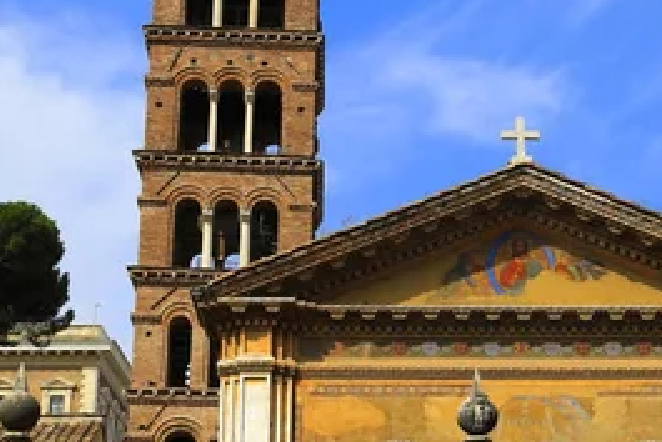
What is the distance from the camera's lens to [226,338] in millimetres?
28536

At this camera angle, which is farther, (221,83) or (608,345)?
(221,83)

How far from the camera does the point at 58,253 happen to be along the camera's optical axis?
5779cm

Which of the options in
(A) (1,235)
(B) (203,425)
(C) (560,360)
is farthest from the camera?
(A) (1,235)

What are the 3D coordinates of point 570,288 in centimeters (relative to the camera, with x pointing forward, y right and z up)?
(2879, 444, -125)

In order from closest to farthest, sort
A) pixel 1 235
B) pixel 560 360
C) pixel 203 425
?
1. pixel 560 360
2. pixel 203 425
3. pixel 1 235

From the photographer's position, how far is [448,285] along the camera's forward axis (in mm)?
28835

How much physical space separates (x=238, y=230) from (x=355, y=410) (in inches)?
693

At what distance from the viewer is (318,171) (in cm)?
4486

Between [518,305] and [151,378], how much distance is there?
1755 centimetres

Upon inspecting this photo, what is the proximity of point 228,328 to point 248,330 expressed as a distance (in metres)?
0.39

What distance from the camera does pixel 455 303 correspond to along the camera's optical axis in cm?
2864

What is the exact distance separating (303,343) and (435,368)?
8.06 feet

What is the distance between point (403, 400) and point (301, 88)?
18.8m

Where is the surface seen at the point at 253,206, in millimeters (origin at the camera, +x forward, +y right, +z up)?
(44175, -2162, 413)

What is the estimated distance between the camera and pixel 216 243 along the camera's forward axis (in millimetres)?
45010

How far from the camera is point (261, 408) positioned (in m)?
27.7

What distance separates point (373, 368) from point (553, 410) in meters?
3.33

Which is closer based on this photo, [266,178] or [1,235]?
[266,178]

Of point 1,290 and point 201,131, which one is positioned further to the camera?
point 1,290

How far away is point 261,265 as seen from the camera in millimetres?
28352

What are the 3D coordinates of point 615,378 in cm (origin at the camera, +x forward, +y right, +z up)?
(2802, 515, -284)

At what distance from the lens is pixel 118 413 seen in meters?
75.8
